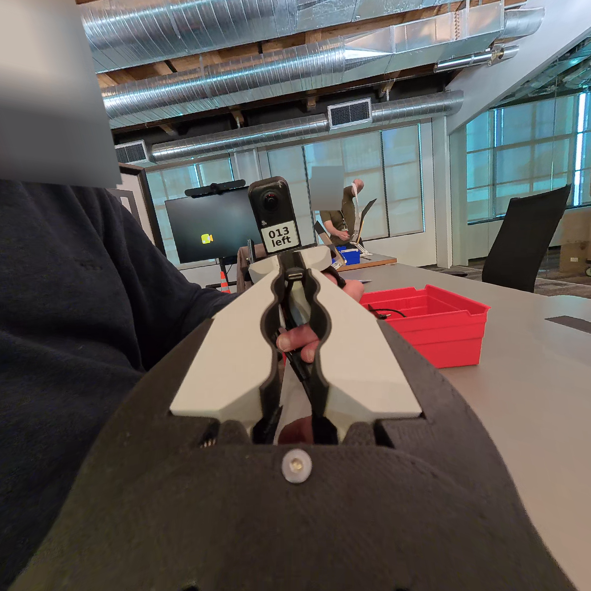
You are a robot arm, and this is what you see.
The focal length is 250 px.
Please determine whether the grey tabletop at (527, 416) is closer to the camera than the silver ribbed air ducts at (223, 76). Yep.
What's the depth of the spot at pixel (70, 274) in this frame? Close to 25.7 centimetres.
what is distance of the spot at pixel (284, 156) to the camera The camera is 484.2 centimetres from the spot at pixel (284, 156).
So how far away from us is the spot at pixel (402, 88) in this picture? It's 414.9 centimetres away.
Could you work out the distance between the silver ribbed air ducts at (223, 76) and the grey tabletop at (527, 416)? 370.7 centimetres or so.
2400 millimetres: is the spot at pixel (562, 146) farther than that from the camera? Yep.
